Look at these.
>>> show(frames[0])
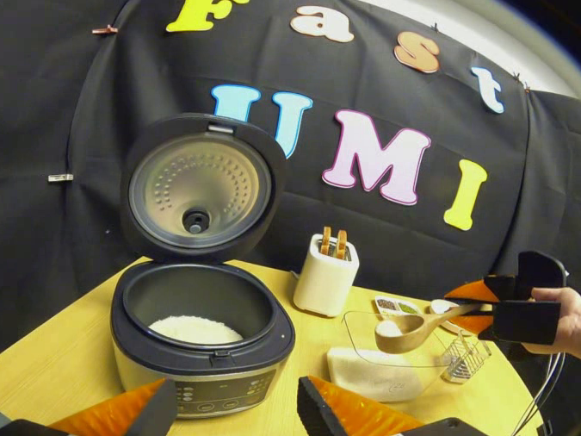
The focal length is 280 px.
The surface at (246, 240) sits 0.434 m from the camera.
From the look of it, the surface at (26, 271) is 0.562 m from the camera.
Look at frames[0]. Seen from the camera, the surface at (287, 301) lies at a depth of 0.670 m.
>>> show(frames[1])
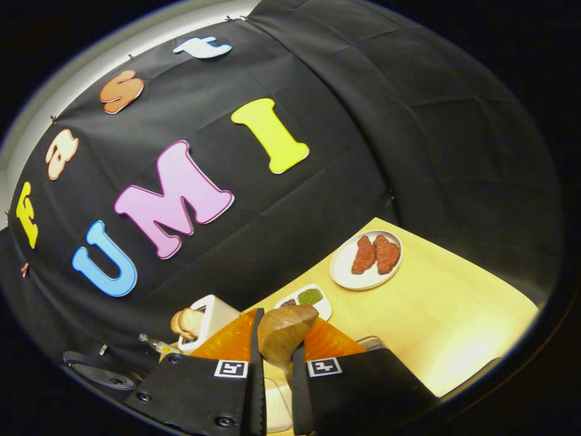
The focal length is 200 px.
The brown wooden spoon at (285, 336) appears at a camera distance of 0.080 m.
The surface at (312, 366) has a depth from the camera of 0.058 m.
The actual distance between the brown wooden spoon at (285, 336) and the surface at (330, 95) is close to 0.938 m.
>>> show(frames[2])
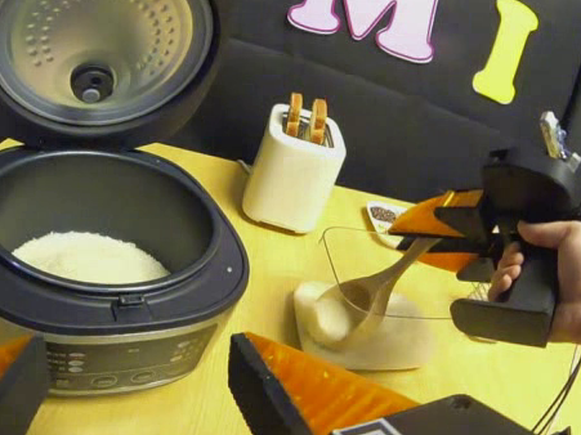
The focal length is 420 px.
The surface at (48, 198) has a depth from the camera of 0.347 m.
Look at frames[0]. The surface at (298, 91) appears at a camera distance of 0.845 m.
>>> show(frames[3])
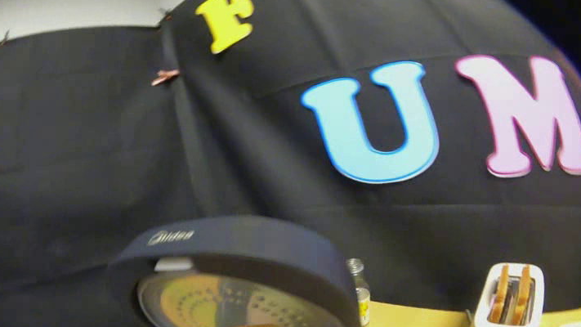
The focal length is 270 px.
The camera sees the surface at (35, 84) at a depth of 0.576 m.
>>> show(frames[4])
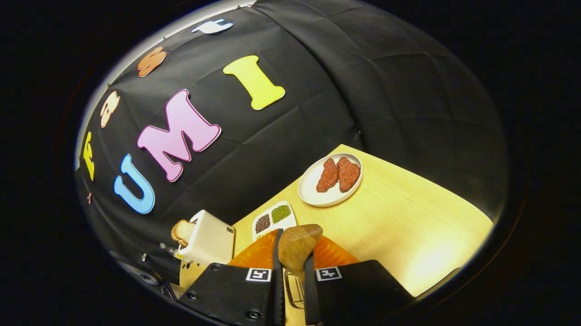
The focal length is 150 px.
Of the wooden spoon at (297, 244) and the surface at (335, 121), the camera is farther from the surface at (335, 121).
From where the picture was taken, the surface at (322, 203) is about 0.343 m away.
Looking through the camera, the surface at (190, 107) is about 0.446 m away.
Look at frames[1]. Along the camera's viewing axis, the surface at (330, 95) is 0.688 m out.
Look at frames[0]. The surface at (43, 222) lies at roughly 0.635 m from the camera.
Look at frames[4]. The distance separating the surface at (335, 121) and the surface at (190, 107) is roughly 0.701 m.
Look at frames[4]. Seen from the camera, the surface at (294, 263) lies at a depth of 0.080 m.
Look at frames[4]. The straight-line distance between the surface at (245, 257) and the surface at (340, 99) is 0.823 m.
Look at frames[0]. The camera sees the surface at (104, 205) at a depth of 0.792 m.
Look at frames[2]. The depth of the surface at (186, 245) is 0.373 m.
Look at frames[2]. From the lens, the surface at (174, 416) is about 0.313 m away.
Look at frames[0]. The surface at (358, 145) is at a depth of 0.879 m.
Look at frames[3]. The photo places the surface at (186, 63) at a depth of 0.889 m.
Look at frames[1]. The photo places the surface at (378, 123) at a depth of 0.657 m.
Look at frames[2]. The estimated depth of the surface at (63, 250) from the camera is 0.356 m.
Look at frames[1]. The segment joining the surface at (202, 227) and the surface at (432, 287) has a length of 0.682 m.
